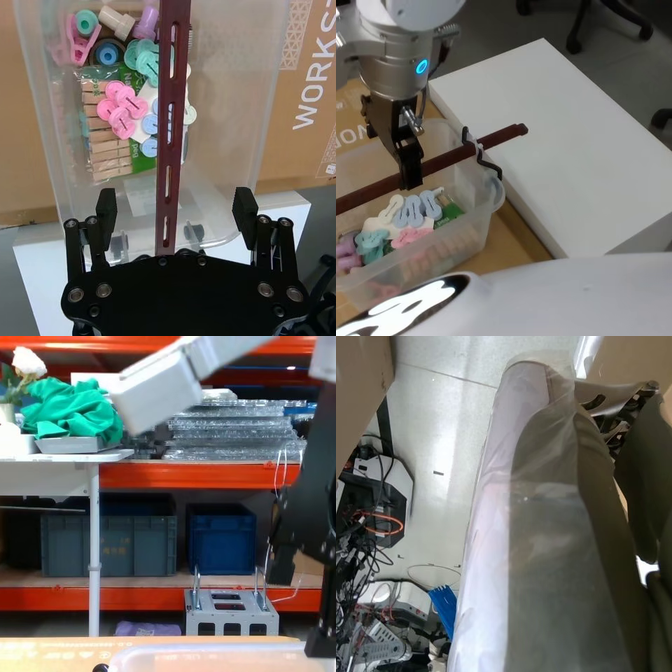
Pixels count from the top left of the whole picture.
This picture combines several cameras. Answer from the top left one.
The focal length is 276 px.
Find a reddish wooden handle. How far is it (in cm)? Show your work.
Position in the image: (166, 119)
Edges: (157, 127), (182, 127)
Size in pixels = 182 − 157 = 25 px
Real size ≈ 1.9 cm
Distance from the camera = focal length × real size ÷ size in pixels = 276 × 1.9 ÷ 25 = 21.0 cm
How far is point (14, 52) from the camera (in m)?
0.307
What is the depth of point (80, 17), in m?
0.274
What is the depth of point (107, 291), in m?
0.110
